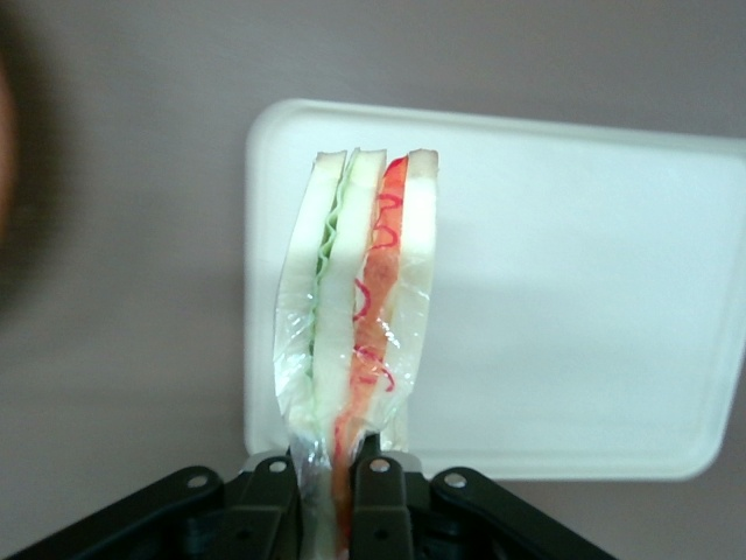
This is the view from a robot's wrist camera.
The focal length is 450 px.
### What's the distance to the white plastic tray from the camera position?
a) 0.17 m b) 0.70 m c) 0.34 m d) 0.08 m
c) 0.34 m

